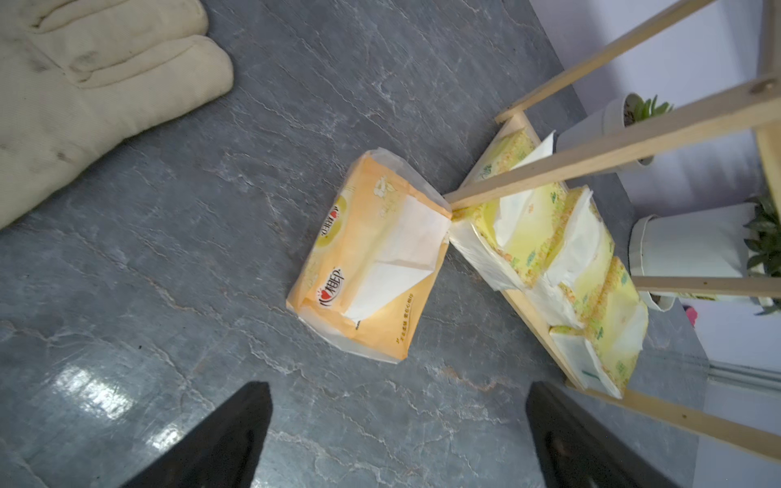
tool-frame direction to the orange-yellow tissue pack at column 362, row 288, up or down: down
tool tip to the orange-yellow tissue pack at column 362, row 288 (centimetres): 11.8
